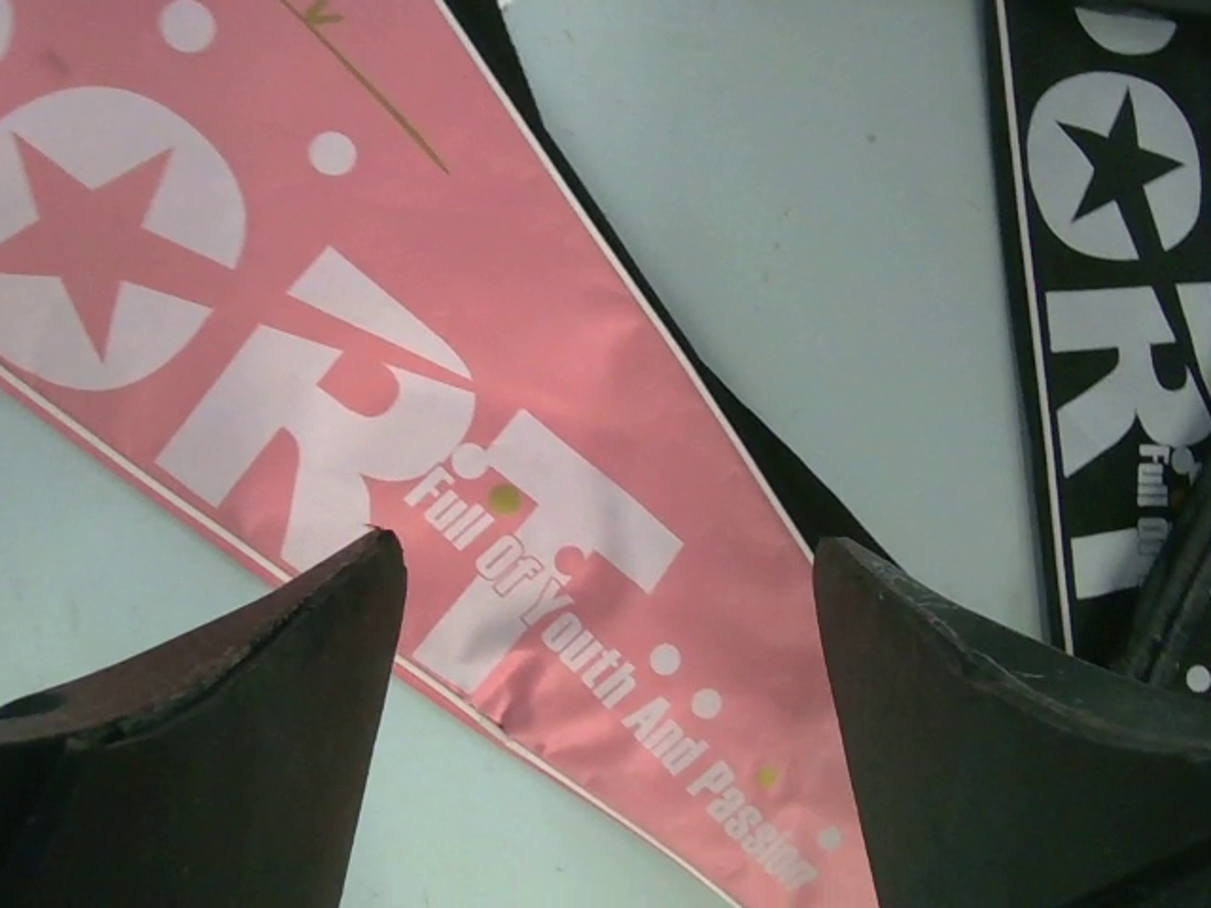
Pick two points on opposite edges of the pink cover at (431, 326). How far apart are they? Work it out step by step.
True span: about 18.5 cm
Edge pixels: (255, 569), (548, 167)
Span in the image = sqrt((548 - 255)^2 + (569 - 167)^2) = 497 px
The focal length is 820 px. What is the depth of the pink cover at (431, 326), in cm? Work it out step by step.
Distance from the camera = focal length * true span / span in the image = 820 * 18.5 / 497 = 30.5 cm
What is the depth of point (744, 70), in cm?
36.0
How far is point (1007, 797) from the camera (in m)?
0.076
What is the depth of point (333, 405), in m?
0.290
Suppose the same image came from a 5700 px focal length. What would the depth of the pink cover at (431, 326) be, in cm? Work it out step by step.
Distance from the camera = focal length * true span / span in the image = 5700 * 18.5 / 497 = 212.2 cm
